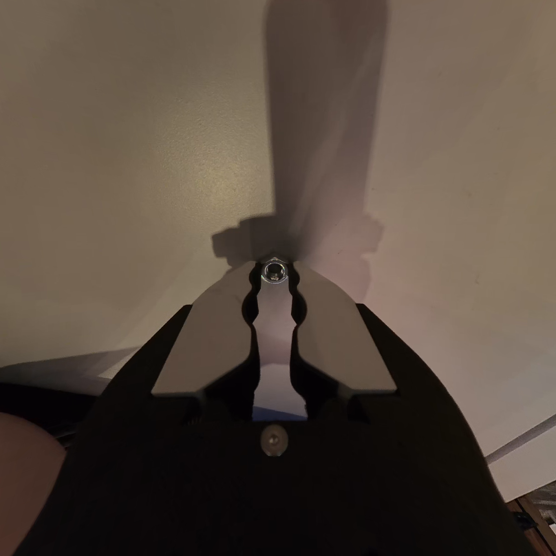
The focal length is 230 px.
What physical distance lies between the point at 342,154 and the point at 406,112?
0.032 meters

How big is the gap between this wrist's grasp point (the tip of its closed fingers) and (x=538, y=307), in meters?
0.200

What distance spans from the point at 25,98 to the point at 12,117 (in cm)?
1.1

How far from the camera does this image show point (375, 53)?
0.097 meters

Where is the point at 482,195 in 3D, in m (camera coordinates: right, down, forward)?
(0.113, -0.046, 0.129)

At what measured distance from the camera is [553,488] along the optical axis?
2430 mm

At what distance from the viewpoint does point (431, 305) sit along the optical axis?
16.9 cm

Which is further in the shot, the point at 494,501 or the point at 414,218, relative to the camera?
the point at 414,218

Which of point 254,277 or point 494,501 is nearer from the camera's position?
point 494,501

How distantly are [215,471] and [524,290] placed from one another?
0.733ft

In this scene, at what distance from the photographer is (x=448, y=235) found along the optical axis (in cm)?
14.1

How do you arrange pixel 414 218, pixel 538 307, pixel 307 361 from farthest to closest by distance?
1. pixel 538 307
2. pixel 414 218
3. pixel 307 361

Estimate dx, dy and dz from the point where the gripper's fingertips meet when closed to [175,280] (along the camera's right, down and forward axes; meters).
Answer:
(-0.063, 0.008, 0.002)

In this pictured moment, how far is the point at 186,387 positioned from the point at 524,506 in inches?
127.12

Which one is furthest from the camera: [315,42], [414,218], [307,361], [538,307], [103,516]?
[538,307]

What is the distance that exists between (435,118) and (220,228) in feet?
0.388

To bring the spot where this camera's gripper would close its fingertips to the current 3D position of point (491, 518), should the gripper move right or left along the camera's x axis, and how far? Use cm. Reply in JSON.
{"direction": "right", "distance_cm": 4.1}

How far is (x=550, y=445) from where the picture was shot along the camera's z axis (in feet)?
0.969

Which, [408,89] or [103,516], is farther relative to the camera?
[408,89]

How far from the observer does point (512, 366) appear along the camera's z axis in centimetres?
20.9

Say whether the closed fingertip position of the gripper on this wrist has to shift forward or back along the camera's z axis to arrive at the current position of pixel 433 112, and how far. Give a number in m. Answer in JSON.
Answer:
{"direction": "back", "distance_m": 0.037}

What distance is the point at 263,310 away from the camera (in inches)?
6.45

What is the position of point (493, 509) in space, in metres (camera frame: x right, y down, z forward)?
(0.041, 0.044, 0.044)

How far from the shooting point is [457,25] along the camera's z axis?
0.093 m

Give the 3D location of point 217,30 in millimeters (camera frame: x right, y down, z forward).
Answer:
(-23, -97, 91)

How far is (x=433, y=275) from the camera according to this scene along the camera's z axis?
155 mm

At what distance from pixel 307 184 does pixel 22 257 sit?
0.550 ft
